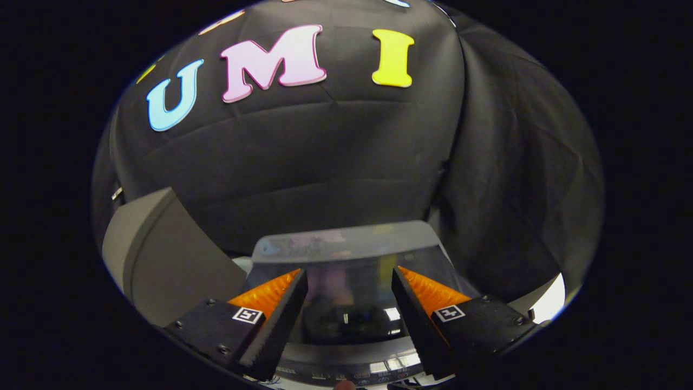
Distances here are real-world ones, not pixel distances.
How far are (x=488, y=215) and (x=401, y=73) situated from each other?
2.353 feet

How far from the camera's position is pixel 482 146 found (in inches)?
21.51

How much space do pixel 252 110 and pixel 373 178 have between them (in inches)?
19.65

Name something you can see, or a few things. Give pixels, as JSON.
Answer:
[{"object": "washing machine lid", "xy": [346, 254]}]

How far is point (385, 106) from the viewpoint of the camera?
471mm

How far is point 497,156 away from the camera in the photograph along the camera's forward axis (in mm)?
505

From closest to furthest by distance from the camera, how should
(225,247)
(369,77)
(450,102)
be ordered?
(369,77) → (450,102) → (225,247)

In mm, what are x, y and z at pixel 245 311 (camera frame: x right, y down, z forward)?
(-56, 67, 64)

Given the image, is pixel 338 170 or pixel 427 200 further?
pixel 427 200

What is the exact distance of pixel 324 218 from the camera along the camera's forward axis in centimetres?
73.2

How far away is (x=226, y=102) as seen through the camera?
1.118 ft

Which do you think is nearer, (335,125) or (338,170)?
(335,125)

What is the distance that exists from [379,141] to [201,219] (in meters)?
0.827

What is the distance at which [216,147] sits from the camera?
428 millimetres

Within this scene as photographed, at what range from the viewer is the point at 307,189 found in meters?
0.627

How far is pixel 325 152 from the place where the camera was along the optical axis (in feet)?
1.798

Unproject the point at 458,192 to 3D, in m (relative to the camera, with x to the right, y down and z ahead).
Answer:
(0.500, -0.054, 0.720)

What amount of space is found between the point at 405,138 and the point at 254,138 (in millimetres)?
500
